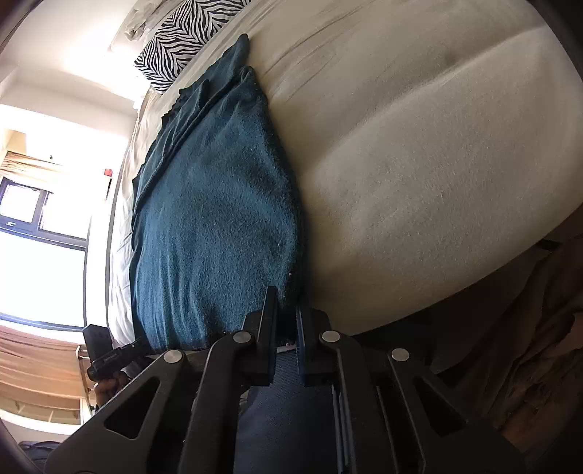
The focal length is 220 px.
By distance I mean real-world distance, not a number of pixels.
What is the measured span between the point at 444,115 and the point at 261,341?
0.150 m

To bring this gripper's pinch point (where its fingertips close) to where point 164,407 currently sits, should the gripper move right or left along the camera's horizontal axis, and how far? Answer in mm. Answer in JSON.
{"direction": "left", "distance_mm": 35}

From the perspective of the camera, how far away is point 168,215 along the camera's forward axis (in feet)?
1.051

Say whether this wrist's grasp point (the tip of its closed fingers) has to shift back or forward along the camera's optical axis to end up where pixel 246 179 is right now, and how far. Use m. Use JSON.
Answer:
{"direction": "forward", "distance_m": 0.064}

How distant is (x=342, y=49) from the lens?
15.5 centimetres

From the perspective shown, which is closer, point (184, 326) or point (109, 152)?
point (184, 326)

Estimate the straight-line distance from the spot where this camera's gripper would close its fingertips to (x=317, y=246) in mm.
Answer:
38

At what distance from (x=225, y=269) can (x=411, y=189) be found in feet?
0.524

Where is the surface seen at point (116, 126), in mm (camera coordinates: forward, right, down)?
(1731, -1834, -1200)

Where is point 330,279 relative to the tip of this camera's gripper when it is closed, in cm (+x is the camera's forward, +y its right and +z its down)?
(0.2, 2.6, -1.1)

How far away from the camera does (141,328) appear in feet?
1.259

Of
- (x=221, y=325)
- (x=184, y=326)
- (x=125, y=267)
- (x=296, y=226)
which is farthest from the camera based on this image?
(x=125, y=267)

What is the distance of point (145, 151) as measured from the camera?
0.603 m

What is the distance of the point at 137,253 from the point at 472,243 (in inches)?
21.63

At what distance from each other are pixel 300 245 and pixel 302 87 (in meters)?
0.153

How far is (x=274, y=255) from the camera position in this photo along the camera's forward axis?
156 mm

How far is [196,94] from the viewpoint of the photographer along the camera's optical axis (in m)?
0.353

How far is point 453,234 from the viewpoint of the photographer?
0.088 metres

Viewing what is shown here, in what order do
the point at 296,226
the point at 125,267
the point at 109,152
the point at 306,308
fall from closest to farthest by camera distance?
1. the point at 306,308
2. the point at 296,226
3. the point at 125,267
4. the point at 109,152

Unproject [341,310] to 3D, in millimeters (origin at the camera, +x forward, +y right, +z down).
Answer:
(124, 33, 43)

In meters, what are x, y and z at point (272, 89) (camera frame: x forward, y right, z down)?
(0.212, -0.013, -0.163)

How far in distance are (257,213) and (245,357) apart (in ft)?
0.396

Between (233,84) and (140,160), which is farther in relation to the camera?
(140,160)

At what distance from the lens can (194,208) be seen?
26.1 cm

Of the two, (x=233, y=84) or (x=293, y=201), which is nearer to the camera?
(x=293, y=201)

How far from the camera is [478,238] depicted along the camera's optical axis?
0.078 m
